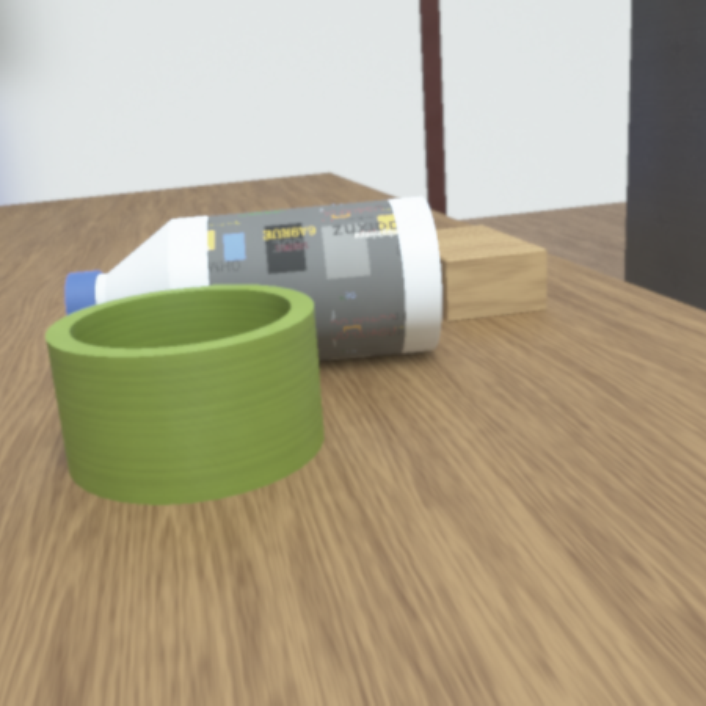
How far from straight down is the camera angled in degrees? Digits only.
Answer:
72
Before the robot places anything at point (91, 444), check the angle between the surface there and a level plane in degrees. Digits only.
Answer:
90
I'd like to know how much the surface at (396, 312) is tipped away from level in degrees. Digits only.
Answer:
77
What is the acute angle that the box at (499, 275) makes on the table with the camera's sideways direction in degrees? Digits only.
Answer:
78
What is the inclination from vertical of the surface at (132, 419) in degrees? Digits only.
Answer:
0
